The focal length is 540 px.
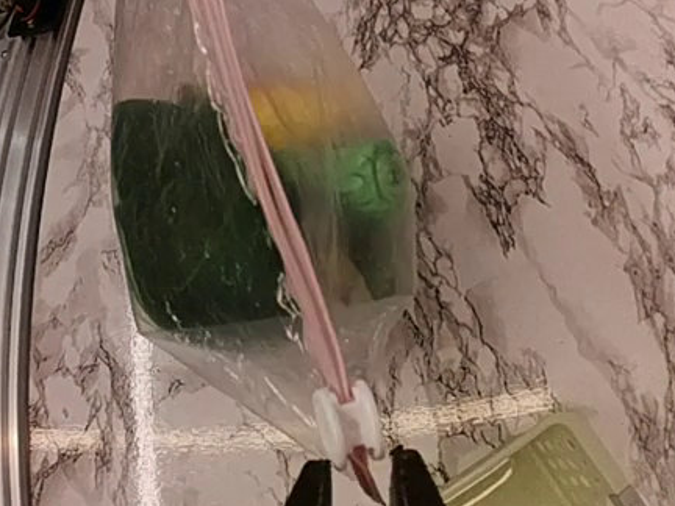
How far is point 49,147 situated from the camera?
450mm

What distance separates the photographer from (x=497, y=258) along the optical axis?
15.53 inches

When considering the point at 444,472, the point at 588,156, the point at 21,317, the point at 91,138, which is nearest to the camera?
the point at 444,472

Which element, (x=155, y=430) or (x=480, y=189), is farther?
(x=480, y=189)

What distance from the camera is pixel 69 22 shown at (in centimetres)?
50.5

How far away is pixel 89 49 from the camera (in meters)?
0.49

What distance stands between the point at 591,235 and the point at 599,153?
0.08 m

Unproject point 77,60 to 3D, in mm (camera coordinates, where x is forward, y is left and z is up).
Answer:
(485, 269, 193)

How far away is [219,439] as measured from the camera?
35.9cm

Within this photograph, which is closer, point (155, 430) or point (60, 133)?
point (155, 430)

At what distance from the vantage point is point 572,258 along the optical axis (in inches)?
15.42

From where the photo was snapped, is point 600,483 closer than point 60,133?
Yes

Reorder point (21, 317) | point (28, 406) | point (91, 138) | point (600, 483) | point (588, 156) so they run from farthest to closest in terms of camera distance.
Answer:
point (91, 138) → point (588, 156) → point (21, 317) → point (28, 406) → point (600, 483)

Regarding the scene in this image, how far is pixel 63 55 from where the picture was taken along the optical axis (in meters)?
0.49

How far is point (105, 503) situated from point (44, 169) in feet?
0.97

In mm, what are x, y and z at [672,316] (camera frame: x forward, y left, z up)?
(370, -265, -55)

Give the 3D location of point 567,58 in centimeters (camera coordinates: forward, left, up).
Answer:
(45.8, -22.0, 18.3)

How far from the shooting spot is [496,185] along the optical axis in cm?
41.6

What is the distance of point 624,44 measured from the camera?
0.46 metres

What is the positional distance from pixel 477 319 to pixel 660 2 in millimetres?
432

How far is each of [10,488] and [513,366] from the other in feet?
1.30

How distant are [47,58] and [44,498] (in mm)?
428

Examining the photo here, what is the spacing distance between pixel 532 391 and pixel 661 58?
0.37 metres
